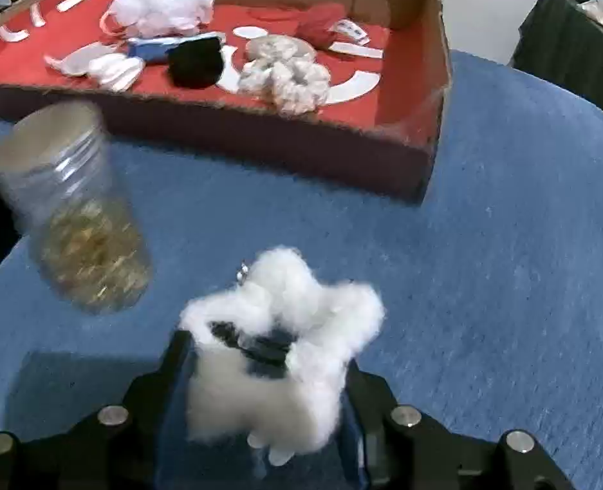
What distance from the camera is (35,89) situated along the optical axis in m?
0.186

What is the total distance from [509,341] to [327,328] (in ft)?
0.342

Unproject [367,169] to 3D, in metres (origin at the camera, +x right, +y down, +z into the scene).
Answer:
(0.032, -0.036, 0.187)

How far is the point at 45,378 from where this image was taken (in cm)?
12.6

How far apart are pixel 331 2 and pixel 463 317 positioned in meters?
0.335

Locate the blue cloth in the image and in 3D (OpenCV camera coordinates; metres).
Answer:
(512, 309), at (0.100, 0.030, 0.165)

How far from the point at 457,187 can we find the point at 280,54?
145 mm

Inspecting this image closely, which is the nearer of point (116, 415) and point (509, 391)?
point (116, 415)

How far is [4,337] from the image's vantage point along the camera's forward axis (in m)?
0.133

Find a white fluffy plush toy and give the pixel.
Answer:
(289, 348)

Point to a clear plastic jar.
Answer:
(75, 213)

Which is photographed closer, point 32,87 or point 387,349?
point 387,349

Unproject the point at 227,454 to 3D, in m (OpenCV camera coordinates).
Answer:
(-0.024, 0.072, 0.120)

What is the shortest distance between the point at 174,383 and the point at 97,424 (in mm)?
22

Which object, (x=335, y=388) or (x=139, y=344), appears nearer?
(x=335, y=388)

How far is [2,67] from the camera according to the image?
241mm

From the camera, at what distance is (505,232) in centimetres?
19.4

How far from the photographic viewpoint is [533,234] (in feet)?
0.641

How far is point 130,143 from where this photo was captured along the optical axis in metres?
0.213

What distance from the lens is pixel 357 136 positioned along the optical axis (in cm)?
16.8
